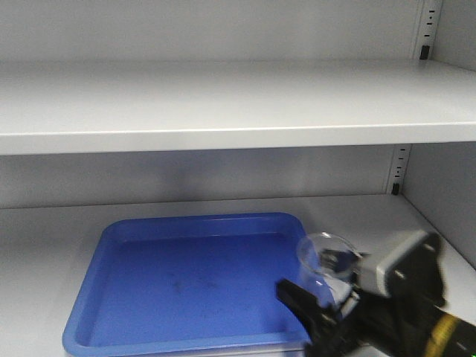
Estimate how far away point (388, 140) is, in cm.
34.0
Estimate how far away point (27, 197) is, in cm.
72.8
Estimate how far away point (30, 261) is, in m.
0.582
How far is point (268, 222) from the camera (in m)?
0.640
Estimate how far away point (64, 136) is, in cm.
31.2
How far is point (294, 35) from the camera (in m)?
0.644
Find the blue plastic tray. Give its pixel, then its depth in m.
(207, 283), 0.538 m
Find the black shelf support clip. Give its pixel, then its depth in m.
(425, 50), 0.656 m
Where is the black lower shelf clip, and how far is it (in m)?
(396, 186), 0.781 m
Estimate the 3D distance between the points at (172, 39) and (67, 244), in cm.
39.5
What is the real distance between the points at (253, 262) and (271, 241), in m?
0.065
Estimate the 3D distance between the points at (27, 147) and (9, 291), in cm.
31.8
